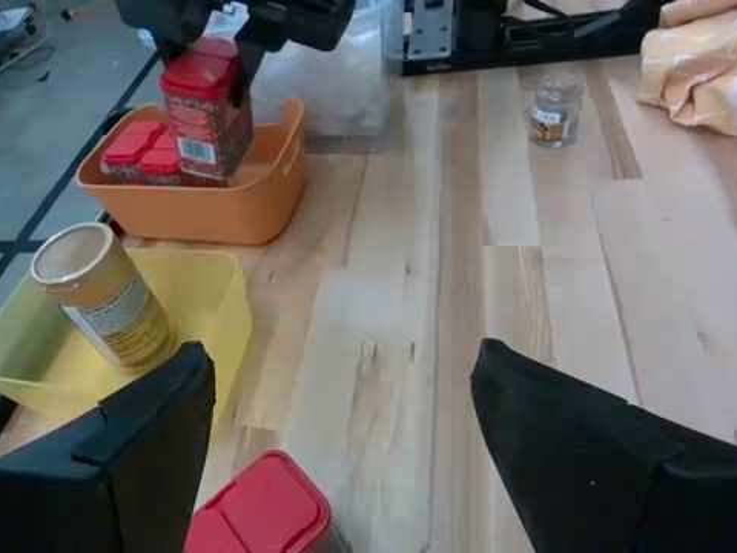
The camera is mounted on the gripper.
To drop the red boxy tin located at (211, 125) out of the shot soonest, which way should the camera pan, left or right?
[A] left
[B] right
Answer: B
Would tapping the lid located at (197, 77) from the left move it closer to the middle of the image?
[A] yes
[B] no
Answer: A
